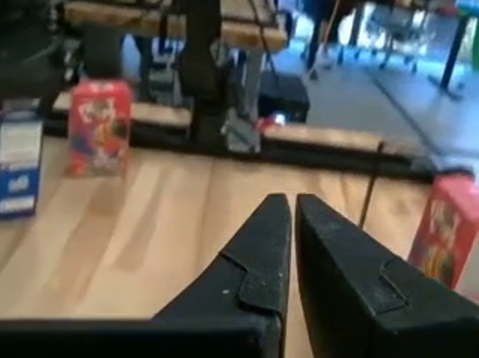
Compared to 0.1 m, is the red box at (100, 97) wider? True or false?
false
